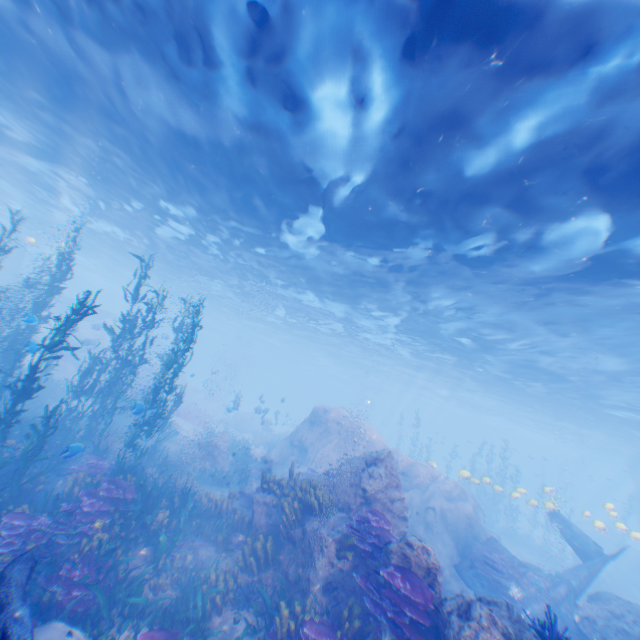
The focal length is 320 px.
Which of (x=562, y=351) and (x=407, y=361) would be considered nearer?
(x=562, y=351)

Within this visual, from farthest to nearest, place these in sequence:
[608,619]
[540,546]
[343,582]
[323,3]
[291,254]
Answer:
[540,546] > [291,254] > [608,619] > [343,582] > [323,3]

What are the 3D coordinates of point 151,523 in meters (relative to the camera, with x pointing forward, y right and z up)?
(8.99, -4.73, -5.72)

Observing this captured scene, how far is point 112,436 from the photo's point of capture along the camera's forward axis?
14273 millimetres

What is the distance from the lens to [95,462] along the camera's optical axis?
37.4 feet

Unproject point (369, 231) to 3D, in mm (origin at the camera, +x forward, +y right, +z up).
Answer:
(13461, 2082, 3723)

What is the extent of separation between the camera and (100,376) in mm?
12359

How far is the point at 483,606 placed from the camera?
17.7 feet

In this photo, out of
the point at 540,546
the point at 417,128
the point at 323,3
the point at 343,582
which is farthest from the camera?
the point at 540,546

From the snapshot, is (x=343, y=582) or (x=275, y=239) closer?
(x=343, y=582)

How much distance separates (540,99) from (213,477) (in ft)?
57.3

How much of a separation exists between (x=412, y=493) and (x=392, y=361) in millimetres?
23578

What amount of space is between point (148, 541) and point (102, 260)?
145 ft

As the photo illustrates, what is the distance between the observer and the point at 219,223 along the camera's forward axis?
18.1 metres

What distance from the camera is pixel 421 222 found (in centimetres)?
1170

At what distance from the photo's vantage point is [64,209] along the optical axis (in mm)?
26344

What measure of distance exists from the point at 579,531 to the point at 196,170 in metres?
25.2

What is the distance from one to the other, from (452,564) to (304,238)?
52.4 feet

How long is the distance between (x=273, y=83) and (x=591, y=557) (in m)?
23.3

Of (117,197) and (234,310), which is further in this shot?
(234,310)

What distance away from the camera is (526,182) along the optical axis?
8562 millimetres

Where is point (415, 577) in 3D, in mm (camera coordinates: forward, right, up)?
(6266, 1870, -5042)

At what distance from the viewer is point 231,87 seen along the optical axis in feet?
29.6
